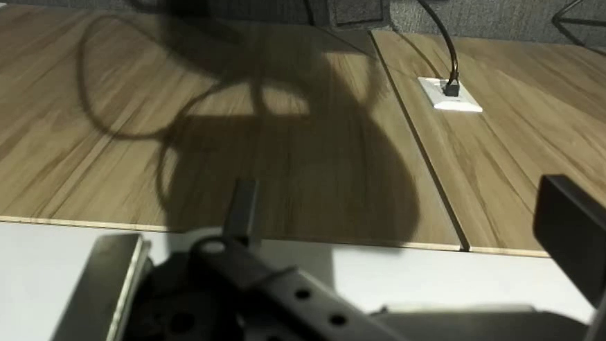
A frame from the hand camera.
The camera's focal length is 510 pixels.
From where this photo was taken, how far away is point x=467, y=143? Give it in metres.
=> 0.762 m
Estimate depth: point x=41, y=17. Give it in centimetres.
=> 113.0 cm
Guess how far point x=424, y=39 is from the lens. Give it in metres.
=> 1.254 m
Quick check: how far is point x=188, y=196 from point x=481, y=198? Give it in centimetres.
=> 35.4 cm
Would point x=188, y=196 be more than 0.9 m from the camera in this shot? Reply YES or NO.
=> NO
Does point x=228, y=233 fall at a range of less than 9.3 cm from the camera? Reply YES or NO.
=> NO
